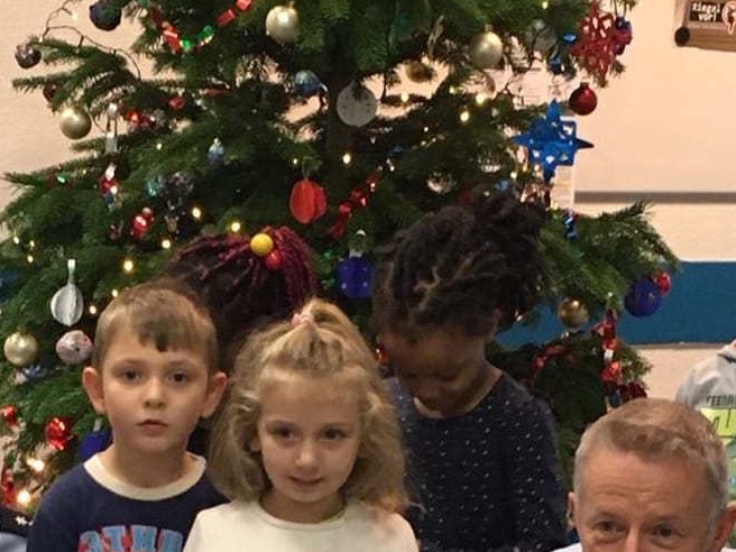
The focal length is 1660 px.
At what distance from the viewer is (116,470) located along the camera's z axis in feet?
7.05

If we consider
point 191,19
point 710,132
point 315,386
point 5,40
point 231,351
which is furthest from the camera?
point 710,132

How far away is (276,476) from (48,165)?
6.98 ft

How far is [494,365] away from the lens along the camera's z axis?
2.95m

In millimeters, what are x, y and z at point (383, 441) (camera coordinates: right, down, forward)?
(19, 208, 2078)

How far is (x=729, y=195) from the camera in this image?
198 inches

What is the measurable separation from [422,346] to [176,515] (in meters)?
0.54

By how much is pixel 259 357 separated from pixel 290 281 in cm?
53

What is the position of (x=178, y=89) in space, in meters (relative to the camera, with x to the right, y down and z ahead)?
(-0.34, -0.34, 3.04)

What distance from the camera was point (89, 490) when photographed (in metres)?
2.11

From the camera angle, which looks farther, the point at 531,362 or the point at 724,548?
the point at 531,362

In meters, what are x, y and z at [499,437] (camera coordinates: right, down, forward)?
(0.20, 0.24, 2.51)

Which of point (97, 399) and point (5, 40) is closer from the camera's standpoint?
point (97, 399)

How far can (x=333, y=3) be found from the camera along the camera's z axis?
272 centimetres

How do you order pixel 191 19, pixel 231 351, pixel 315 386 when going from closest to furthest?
1. pixel 315 386
2. pixel 231 351
3. pixel 191 19

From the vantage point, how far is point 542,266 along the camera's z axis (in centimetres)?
275

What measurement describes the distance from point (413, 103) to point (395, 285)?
0.72m

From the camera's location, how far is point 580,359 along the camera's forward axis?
3.16 meters

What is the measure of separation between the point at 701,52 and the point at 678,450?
10.2ft

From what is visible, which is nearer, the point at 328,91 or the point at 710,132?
the point at 328,91

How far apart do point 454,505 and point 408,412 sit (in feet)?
0.52

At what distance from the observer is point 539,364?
10.2 ft

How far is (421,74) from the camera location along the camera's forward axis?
3.03m
